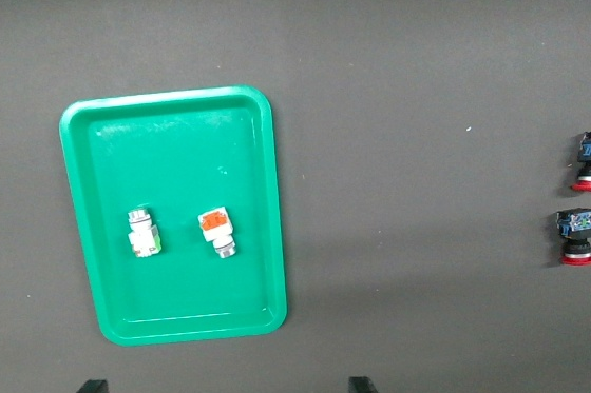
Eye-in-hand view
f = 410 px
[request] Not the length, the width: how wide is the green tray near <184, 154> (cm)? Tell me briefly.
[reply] Around 26.0 centimetres across.
